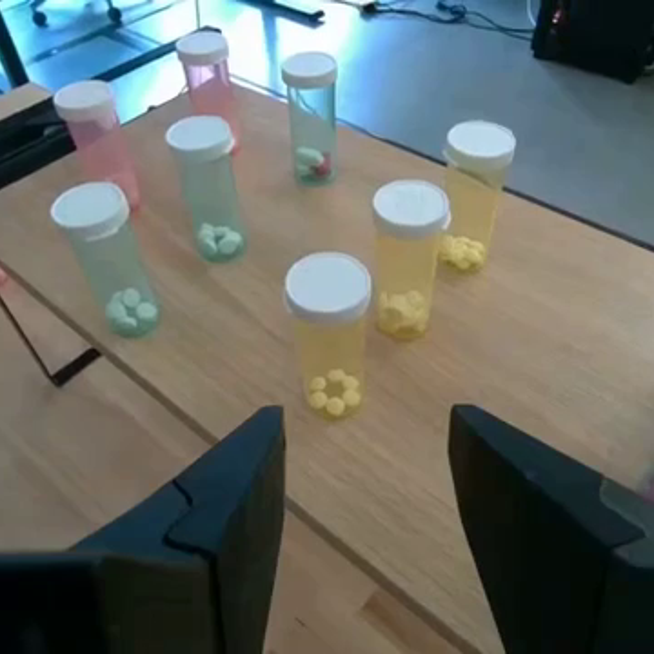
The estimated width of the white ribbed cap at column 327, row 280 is 0.026 meters.
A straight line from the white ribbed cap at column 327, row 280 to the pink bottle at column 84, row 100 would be 0.164 meters long.
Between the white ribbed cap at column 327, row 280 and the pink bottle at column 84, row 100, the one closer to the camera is the white ribbed cap.
